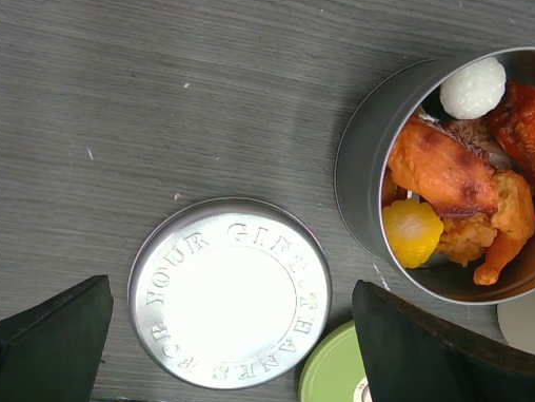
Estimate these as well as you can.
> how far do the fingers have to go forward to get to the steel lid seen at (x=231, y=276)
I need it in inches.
Around 2.5 inches
